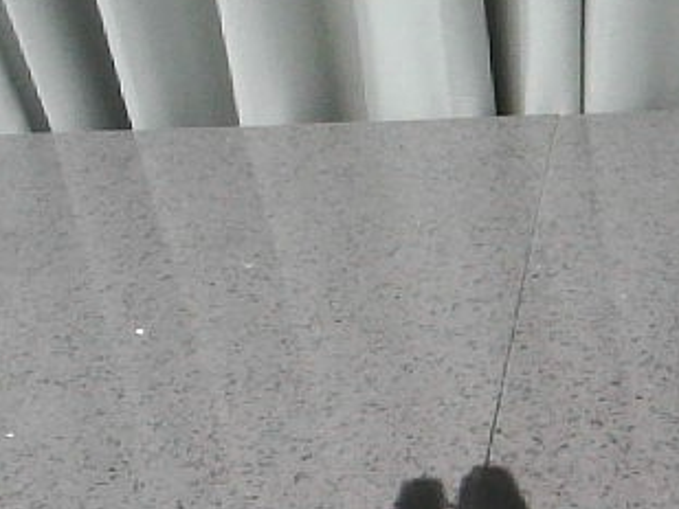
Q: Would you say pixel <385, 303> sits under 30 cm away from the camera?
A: no
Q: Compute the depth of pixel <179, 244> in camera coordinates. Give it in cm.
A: Somewhere near 63.6 cm.
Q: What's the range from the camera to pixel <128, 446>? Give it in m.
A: Its depth is about 0.475 m.
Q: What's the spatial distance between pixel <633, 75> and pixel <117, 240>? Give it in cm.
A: It comes to 34.1 cm.
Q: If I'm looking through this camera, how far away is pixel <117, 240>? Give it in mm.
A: 651 mm, roughly.
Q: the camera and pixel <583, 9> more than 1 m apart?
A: no
